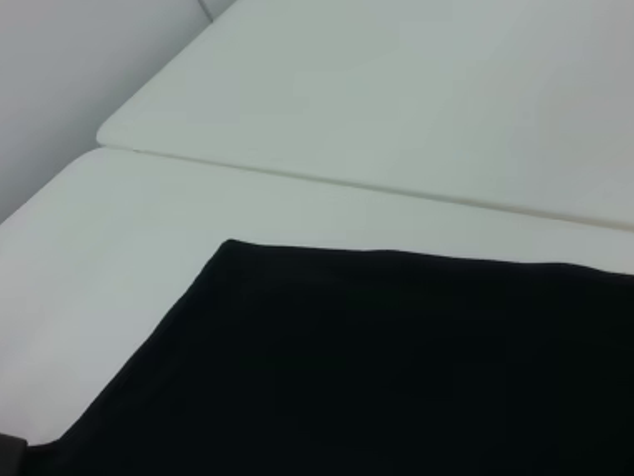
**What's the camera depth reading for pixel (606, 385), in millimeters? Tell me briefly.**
401 mm.

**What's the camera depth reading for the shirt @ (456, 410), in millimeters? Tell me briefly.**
424 mm.

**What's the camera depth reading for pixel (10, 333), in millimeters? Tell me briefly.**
650 mm.

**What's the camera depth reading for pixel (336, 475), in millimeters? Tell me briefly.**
426 mm.

